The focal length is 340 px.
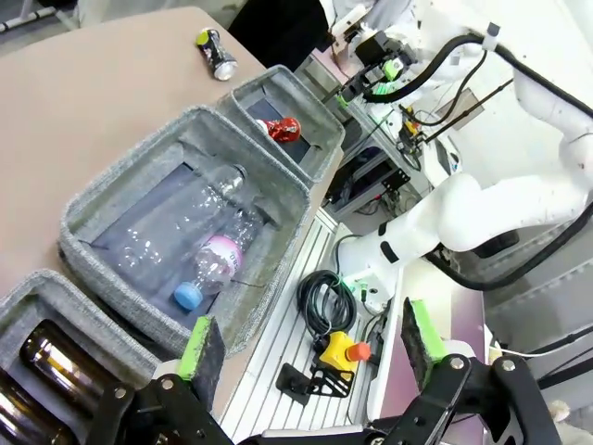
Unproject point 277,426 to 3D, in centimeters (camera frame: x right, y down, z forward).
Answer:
(-3.5, 36.5, 54.1)

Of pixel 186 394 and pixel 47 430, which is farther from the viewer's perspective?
pixel 47 430

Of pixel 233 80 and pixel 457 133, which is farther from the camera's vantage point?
pixel 457 133

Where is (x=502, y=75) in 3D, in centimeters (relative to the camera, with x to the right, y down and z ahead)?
(178.9, -131.9, 232.5)

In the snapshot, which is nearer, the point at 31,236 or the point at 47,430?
the point at 47,430

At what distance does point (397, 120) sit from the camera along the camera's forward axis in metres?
1.746

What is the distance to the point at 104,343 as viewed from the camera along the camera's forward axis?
10.30 inches

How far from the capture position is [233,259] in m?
0.414

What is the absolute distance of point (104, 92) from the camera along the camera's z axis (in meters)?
0.445

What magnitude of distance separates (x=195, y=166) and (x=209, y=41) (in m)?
0.345

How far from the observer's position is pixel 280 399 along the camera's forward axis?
1.894ft

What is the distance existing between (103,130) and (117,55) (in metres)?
0.192

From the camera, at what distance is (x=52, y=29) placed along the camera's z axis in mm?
1306

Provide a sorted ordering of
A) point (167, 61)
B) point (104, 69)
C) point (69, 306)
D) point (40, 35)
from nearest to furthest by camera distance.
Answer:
point (69, 306) < point (104, 69) < point (167, 61) < point (40, 35)

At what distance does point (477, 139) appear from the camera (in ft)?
9.451

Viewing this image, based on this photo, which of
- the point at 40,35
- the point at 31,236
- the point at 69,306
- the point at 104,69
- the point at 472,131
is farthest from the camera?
the point at 472,131

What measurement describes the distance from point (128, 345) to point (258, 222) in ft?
1.015

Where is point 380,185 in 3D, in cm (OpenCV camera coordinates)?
(53.4, -26.5, 209.2)

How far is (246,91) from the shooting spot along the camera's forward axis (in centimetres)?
63.9

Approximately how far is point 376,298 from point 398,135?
126.6 cm

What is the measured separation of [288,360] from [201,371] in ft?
1.877

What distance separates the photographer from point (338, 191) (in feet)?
7.435

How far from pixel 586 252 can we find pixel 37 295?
127.92 inches
